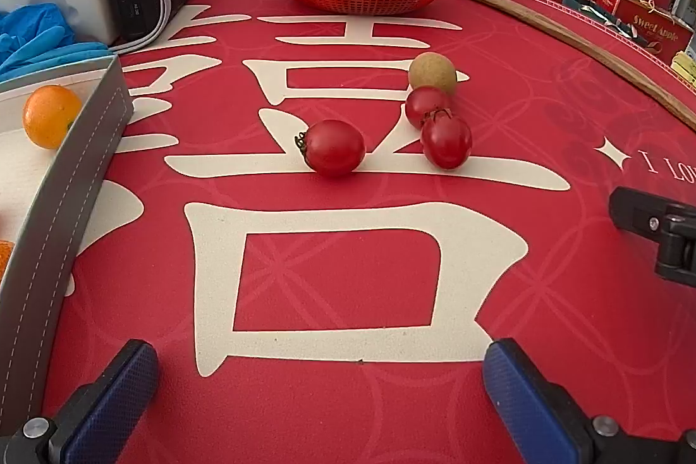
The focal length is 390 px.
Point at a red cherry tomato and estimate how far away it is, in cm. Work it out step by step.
Pixel: (330, 145)
Edges: (305, 162), (360, 133)
Span in pixels = √((360 − 305)² + (162 − 133)²) = 62 px
True span ≈ 2.4 cm
Distance = focal length × true span ÷ span in pixels = 390 × 2.4 ÷ 62 = 15.1 cm
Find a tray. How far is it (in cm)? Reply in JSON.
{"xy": [43, 191], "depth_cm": 10.9}
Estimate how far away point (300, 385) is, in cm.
10.9
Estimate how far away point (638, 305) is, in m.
0.119
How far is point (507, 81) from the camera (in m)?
0.208
